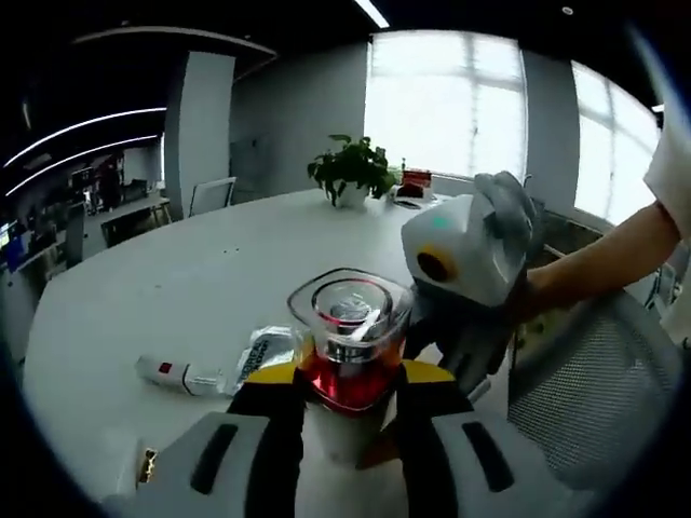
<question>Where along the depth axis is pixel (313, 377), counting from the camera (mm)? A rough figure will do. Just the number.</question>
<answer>86</answer>
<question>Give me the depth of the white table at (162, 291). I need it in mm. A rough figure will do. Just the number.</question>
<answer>332</answer>
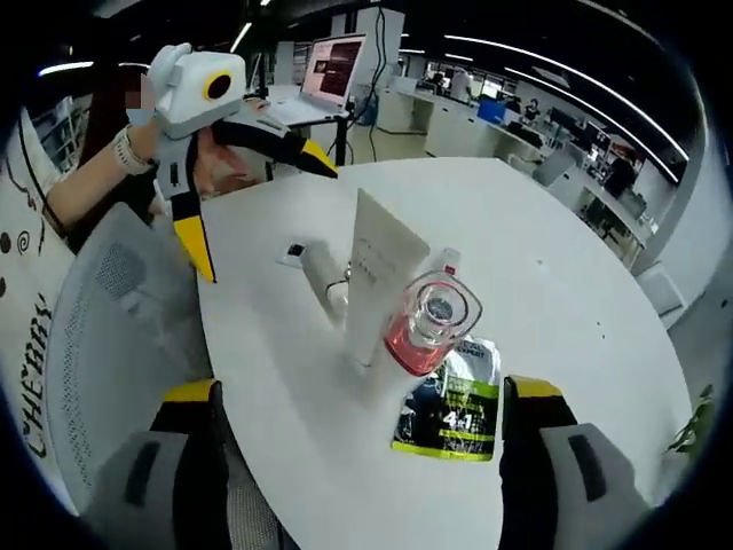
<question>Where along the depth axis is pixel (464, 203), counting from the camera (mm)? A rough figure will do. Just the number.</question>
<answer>535</answer>
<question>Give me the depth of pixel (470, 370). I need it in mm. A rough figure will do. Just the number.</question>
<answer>255</answer>
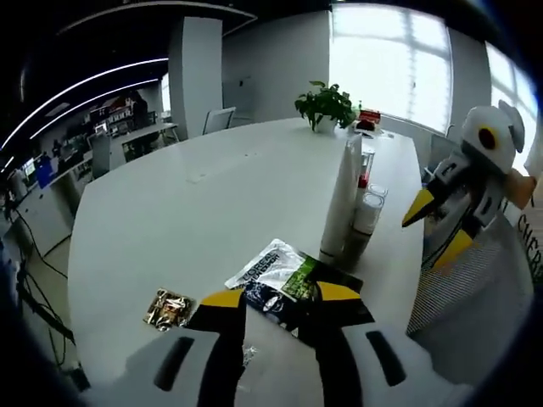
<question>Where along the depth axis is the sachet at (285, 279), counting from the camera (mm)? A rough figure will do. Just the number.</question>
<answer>230</answer>
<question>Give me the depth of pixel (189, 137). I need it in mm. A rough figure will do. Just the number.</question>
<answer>2420</answer>
